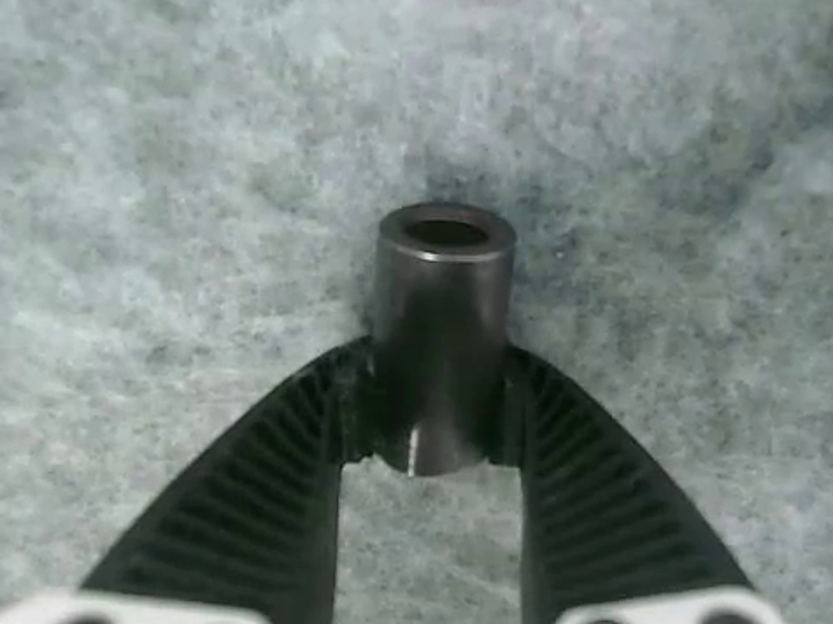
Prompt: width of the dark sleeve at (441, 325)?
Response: roughly 1.9 cm

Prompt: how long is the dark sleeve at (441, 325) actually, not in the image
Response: roughly 3.9 cm

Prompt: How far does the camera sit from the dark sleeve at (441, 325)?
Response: roughly 10.2 cm

